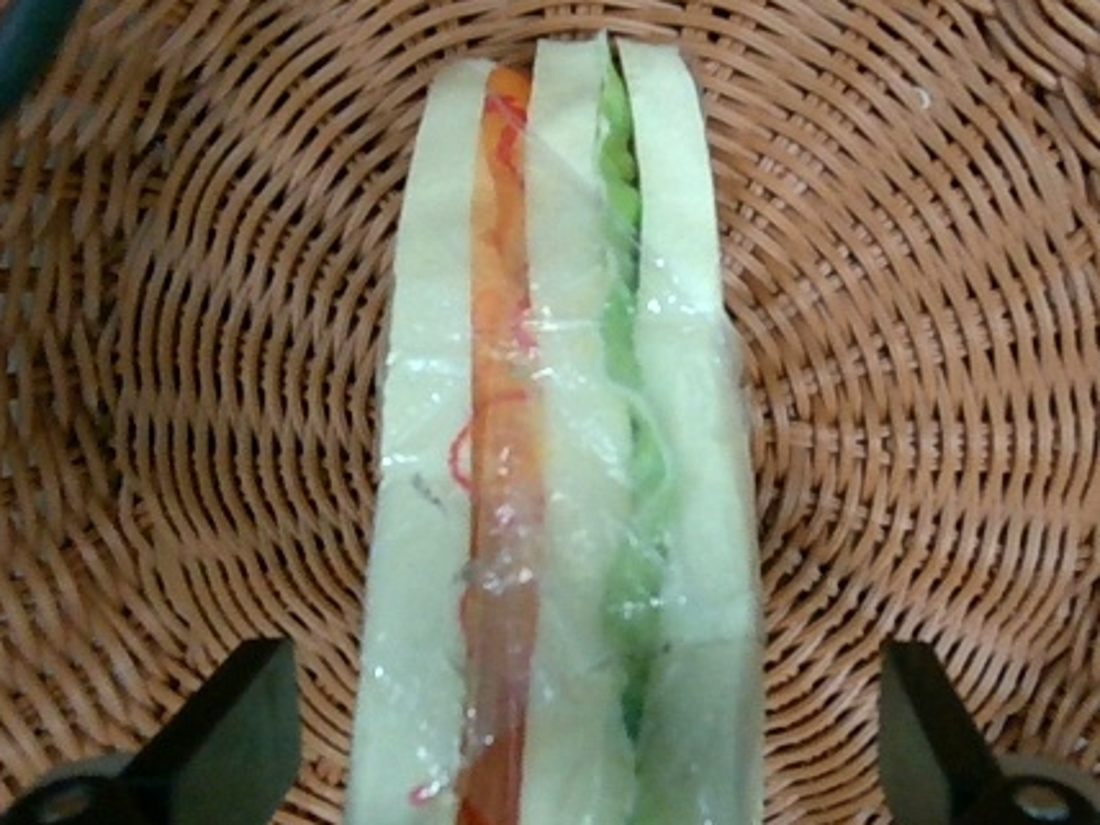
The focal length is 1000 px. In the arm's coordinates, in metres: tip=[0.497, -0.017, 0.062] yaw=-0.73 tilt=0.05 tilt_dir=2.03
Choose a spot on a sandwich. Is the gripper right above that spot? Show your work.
Sandwich: at (564, 556)
Spot straight below the gripper: (596, 656)
Error right in the picture ~ 0.002 m
Error up in the picture ~ 0.031 m
Picture right, in the arm's axes = (cos(yaw), sin(yaw)) = (cos(-0.73), sin(-0.73)) = (0.745, -0.667)
Picture up, in the arm's axes = (-sin(yaw), cos(yaw)) = (0.667, 0.745)
Move = error right * picture right + error up * picture up = 0.002 * (0.745, -0.667) + 0.031 * (0.667, 0.745) = (0.022, 0.022) m
Target = tip + move = (0.497, -0.017) + (0.022, 0.022) = (0.519, 0.005) m
Distance to move = sqrt(0.022**2 + 0.022**2) = 0.031 m
Lined up (within 0.02 m)? 0.031 >= 0.02, so no
